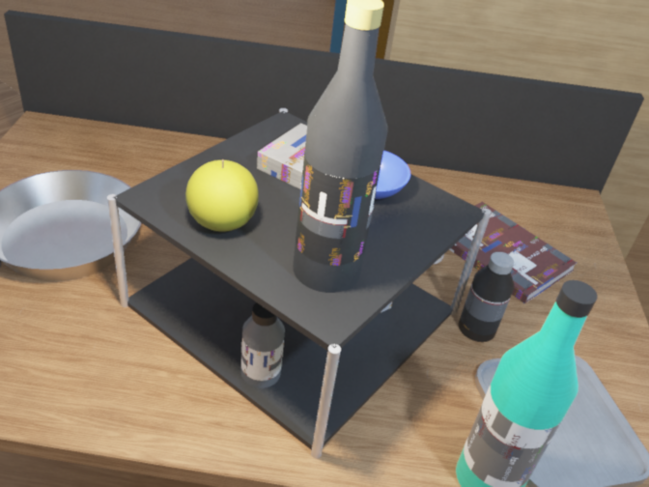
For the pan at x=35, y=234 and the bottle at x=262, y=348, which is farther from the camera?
The pan.
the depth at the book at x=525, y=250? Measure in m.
Approximately 1.092 m.
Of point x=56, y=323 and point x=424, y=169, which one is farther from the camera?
Point x=424, y=169.
